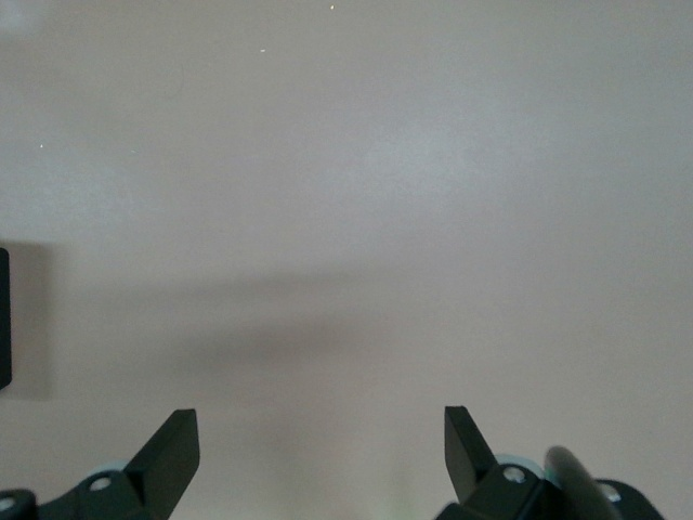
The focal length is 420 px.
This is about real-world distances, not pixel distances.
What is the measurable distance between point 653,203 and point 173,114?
70.7 centimetres

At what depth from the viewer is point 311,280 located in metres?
0.63

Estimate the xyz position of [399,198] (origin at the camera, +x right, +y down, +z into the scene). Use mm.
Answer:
(72, -92, 612)

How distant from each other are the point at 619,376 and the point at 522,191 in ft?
1.06

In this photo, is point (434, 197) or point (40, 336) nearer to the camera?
point (434, 197)

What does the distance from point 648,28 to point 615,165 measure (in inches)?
7.25

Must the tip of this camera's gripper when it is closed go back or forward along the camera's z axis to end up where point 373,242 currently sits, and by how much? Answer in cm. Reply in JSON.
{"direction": "forward", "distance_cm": 45.7}

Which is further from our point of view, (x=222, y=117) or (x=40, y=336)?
(x=40, y=336)

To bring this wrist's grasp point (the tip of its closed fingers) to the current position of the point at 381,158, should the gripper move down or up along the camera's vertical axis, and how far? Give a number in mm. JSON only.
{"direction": "up", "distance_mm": 208}

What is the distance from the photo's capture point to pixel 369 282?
62.9 centimetres

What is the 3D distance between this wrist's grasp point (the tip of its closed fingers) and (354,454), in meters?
0.56

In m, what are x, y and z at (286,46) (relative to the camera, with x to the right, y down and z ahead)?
(-0.089, -0.306, 0.590)

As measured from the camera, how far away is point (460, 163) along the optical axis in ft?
1.97

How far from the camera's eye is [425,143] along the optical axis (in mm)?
600

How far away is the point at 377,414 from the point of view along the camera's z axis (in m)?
0.65

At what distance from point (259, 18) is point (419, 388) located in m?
0.59

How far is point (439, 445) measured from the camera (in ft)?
2.16

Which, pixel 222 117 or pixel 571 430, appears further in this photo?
pixel 571 430

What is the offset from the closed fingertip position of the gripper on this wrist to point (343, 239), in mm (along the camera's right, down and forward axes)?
(3, -92, 458)

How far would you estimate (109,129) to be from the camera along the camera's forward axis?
24.17 inches

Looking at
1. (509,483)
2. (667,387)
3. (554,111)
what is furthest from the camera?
(667,387)

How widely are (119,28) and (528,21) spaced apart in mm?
578

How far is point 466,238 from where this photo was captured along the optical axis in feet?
2.02

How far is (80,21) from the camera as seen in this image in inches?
23.49

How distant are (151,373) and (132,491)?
24.70 inches

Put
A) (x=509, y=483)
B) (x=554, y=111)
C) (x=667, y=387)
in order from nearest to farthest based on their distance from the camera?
(x=509, y=483) < (x=554, y=111) < (x=667, y=387)

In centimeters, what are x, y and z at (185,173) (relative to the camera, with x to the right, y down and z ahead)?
(-24.2, -13.0, 61.8)
